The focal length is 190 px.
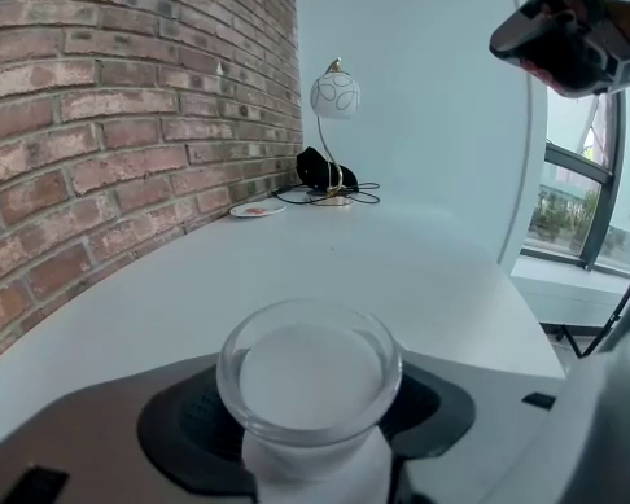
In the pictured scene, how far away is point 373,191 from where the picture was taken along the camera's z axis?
77.8cm

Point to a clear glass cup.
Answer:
(306, 373)

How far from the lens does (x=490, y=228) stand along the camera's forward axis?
2.496 ft

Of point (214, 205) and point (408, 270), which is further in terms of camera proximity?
point (214, 205)

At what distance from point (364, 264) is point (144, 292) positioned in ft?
1.037

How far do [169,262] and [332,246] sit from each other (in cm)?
28.4

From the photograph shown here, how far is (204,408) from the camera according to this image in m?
0.061

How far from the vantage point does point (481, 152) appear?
647 mm

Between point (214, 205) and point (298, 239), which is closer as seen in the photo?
point (298, 239)

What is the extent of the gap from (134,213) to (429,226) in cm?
61.2

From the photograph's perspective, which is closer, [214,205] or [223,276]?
[223,276]

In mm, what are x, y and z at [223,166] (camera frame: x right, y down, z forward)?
(-244, -232, 473)

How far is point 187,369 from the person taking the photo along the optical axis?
7.0 centimetres

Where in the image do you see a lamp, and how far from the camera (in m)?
(336, 93), 0.391 m

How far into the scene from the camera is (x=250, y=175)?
587 mm

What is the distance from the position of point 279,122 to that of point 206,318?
0.762 m

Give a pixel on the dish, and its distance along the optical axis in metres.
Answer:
(257, 209), 0.511 metres

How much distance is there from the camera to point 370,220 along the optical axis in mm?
442

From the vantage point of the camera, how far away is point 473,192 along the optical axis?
0.728 meters

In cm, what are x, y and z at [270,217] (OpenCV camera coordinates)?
(-11.3, -8.9, 48.1)
